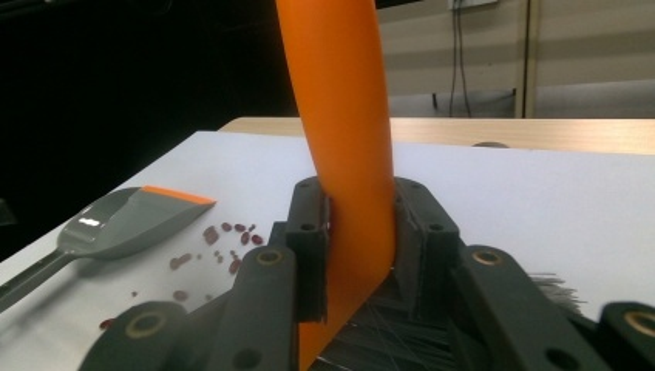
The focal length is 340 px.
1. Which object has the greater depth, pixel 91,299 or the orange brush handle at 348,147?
pixel 91,299
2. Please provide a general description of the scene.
A gripper with dark fingers holds an orange brush with dark bristles above a white surface. To the left, a grey dustpan with an orange edge lies near a scattering of small reddish-brown pieces. A light wooden edge and a pale wall with hanging cables are visible in the background.
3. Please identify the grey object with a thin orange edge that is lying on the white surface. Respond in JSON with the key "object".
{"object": "dustpan"}
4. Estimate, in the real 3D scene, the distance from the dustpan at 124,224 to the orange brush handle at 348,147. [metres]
~0.473 meters
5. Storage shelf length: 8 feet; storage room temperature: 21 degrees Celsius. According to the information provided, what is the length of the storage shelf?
The storage shelf is 8 feet long.
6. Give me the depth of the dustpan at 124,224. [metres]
~0.457 meters
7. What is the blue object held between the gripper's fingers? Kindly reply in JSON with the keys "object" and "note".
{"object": "brush", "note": "The object held between the fingers is orange, not blue."}
